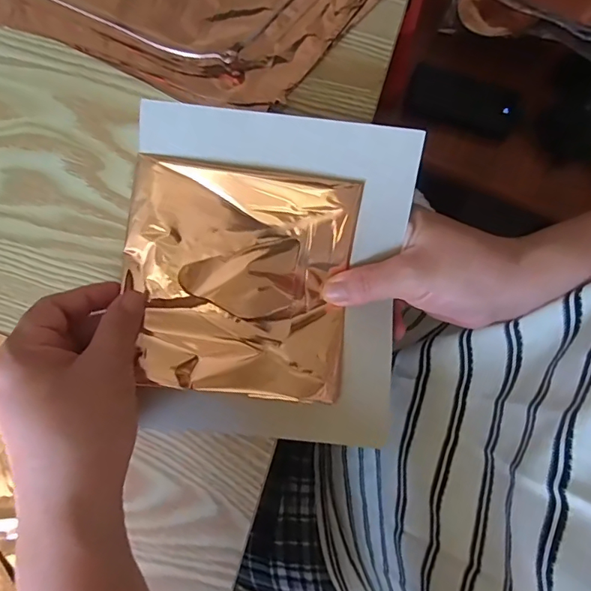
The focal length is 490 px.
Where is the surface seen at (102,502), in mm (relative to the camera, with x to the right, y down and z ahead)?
(-82, 86, 209)

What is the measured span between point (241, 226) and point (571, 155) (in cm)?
62.7

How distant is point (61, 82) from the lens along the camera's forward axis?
0.338m

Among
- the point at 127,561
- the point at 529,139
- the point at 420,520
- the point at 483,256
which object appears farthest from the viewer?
the point at 529,139

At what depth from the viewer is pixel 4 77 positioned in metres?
0.336

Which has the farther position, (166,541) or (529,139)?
(529,139)

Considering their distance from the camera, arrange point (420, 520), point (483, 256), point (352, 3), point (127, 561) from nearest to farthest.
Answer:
point (127, 561) < point (483, 256) < point (420, 520) < point (352, 3)

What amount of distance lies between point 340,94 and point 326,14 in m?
0.066

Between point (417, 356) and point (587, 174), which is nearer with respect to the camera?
point (417, 356)

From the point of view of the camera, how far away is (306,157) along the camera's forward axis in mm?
283

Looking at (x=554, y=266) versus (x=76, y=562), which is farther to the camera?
(x=554, y=266)

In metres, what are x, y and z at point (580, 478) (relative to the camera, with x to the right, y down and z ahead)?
(0.119, 0.076, 0.217)

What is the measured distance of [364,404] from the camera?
11.85 inches

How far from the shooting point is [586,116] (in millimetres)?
693

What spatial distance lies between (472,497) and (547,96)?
2.025ft

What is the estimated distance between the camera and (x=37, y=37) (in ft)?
1.123

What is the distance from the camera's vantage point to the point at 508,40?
67.9cm

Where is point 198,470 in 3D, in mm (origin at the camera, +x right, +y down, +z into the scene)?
(-60, 105, 300)

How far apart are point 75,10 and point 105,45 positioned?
0.038 meters

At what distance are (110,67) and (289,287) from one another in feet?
0.706

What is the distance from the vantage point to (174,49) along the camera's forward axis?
34.2 cm

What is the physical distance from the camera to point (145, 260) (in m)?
0.285

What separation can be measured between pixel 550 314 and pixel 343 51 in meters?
0.231
